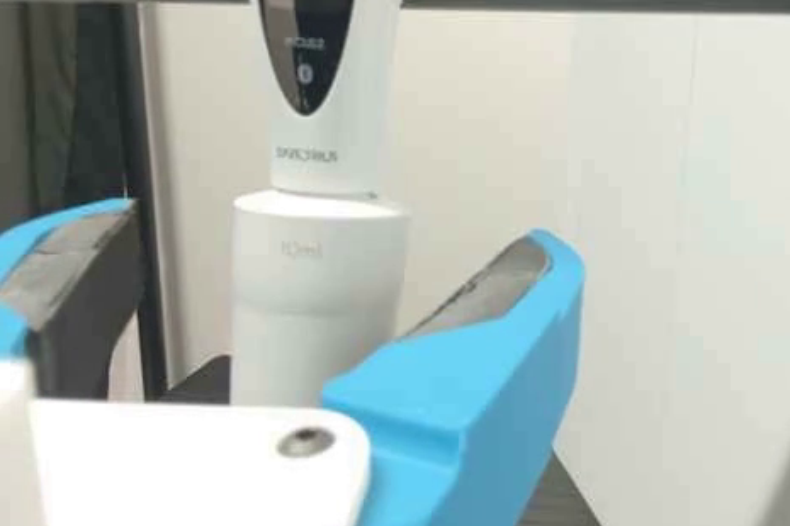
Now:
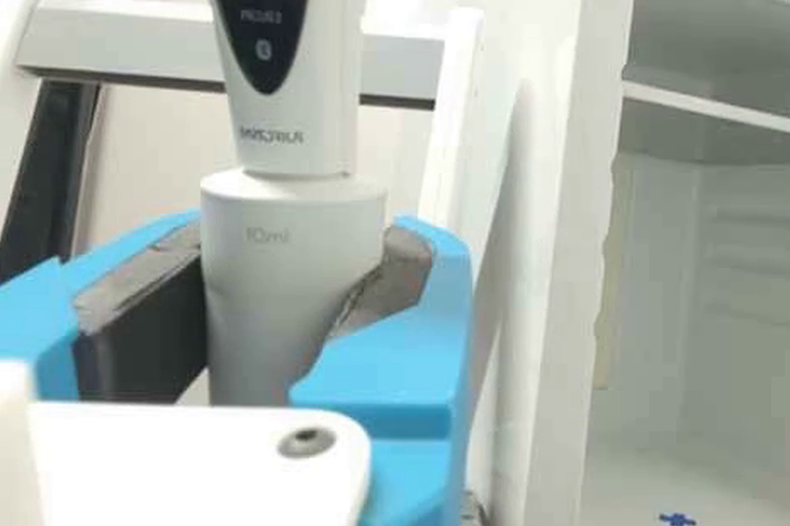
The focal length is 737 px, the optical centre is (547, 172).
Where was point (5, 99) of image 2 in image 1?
out of view
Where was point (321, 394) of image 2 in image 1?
on the gripper
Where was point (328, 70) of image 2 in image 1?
moved
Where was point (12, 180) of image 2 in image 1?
out of view
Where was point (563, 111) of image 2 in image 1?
out of view
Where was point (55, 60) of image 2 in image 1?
out of view
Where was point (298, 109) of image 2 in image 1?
moved
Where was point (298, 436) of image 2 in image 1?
on the gripper
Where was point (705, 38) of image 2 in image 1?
out of view
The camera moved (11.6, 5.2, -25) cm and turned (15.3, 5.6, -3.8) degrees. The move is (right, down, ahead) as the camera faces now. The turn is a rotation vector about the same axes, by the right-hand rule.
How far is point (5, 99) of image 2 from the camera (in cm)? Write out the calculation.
Match in image 1: out of view, so can't triangulate
Estimated depth ≈ 43.6 cm
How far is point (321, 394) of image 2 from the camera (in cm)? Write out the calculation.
Match in image 1: it moves with the camera, so can't triangulate
Estimated depth ≈ 7.7 cm
